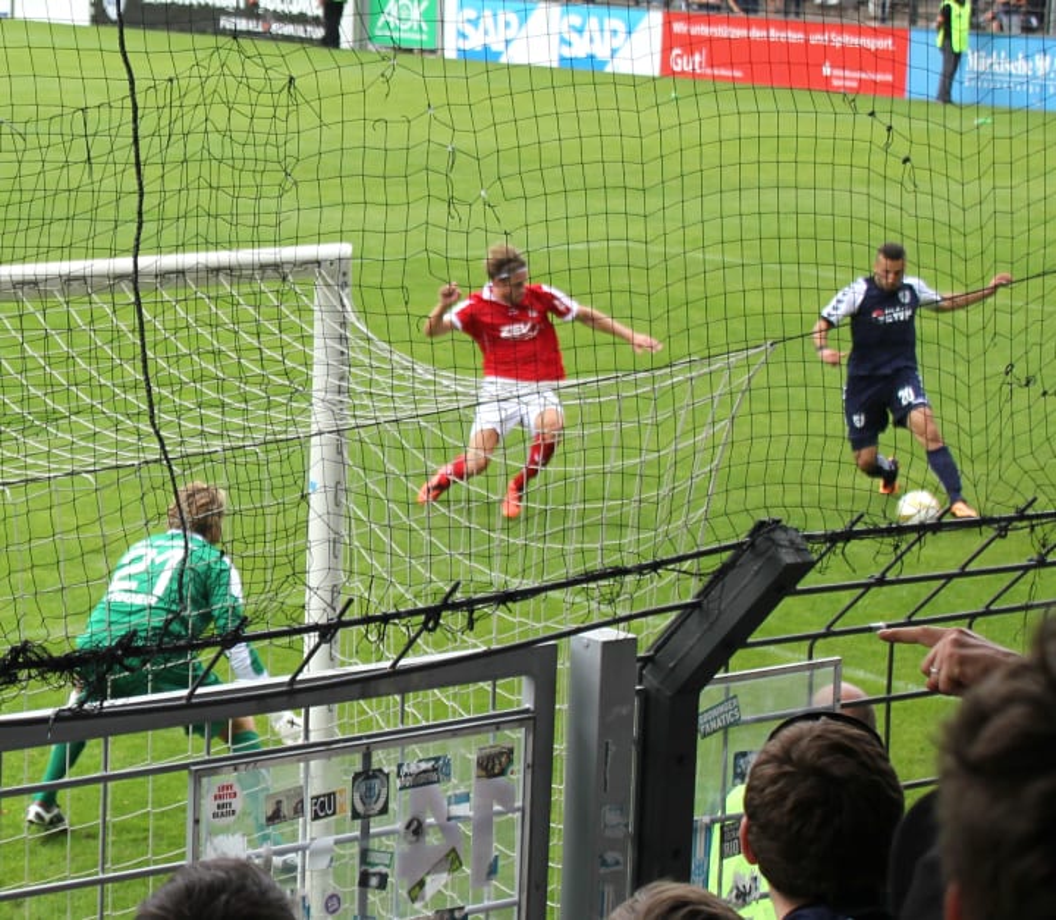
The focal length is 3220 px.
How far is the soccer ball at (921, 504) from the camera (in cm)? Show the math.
Edges: (896, 507), (941, 507)
True span ≈ 24.1 cm
Span in pixels = 941 - 896 = 45 px
Distance from the camera = focal length · true span / span in pixels = 3220 · 24.1 / 45 = 1724.5 cm
